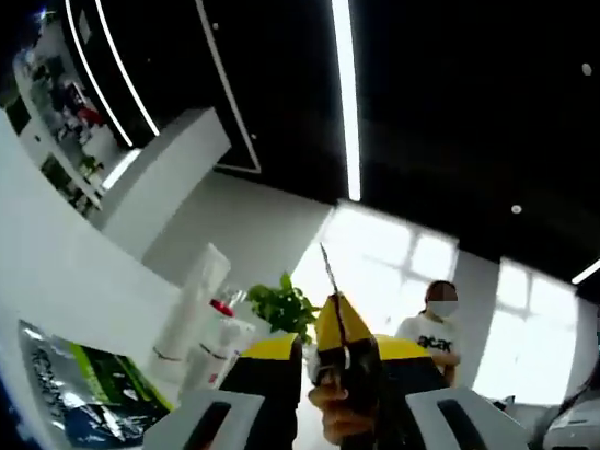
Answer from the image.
Question: Give me the depth of the white tube at (194, 301). (Unit: metres)
Answer: 0.25 meters

Question: From the camera, how far is the green plant at (284, 307) (metres)?
Answer: 0.98 meters

Question: The red cap at (221, 308): more than 0.59 meters from the lens or not? (Y/N)
Answer: N

Question: farther from camera: the spot at pixel (252, 162) than the spot at pixel (198, 176)? (Y/N)
Answer: Y

Question: Along the viewing direction, how far away is the spot at pixel (199, 251) (metres)?
Answer: 3.12 meters

Question: How much distance separates the camera from the spot at pixel (331, 48) (metres)?
Answer: 1.62 meters

